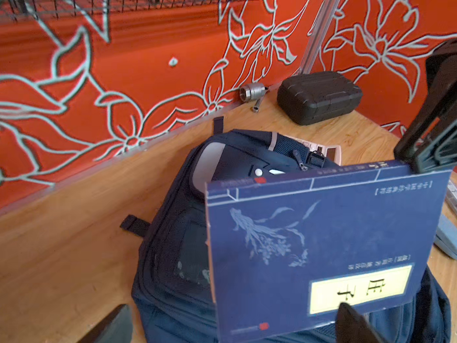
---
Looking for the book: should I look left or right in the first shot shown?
Right.
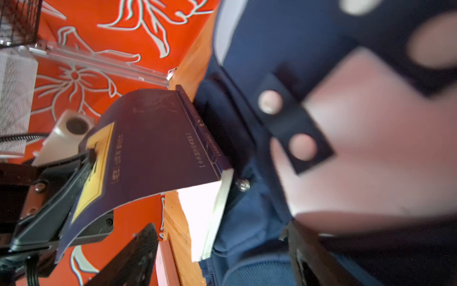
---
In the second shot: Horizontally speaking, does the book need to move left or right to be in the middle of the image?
Right.
